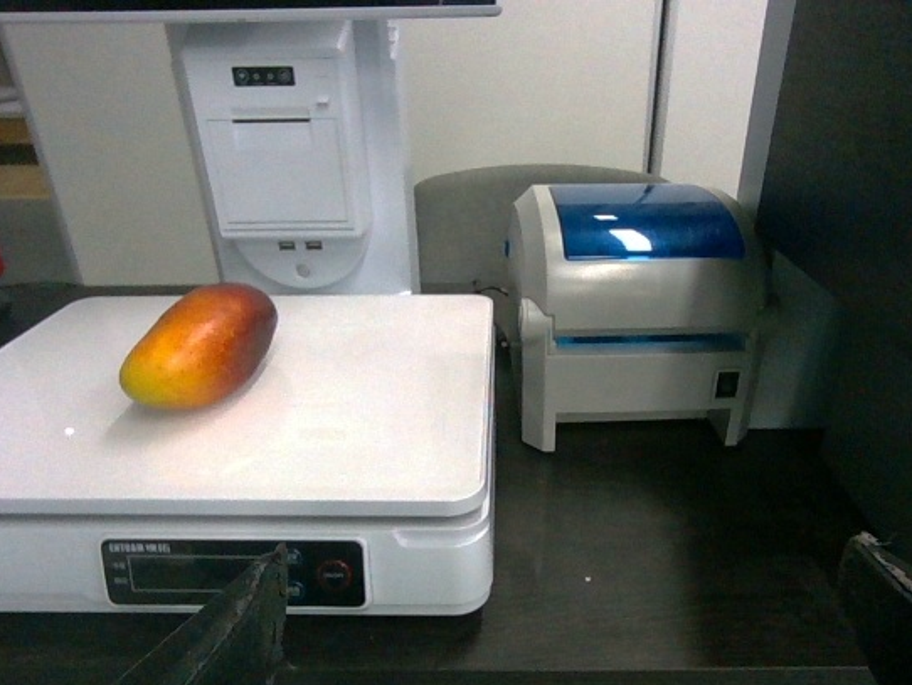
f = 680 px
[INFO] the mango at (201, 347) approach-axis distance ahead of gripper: 27.0 centimetres.
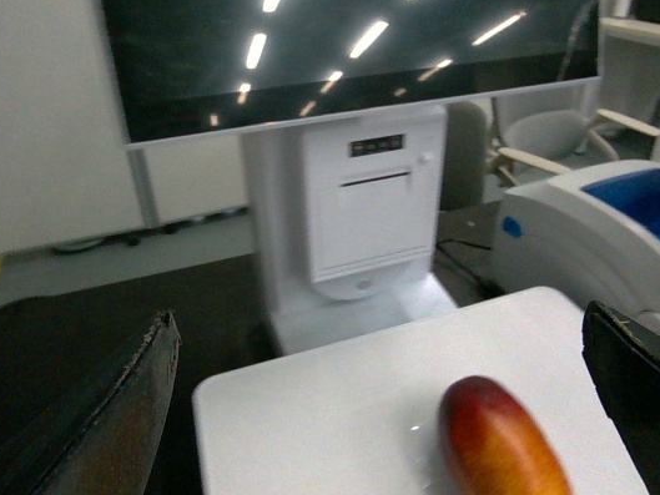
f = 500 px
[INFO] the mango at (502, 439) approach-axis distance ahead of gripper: 11.3 centimetres.
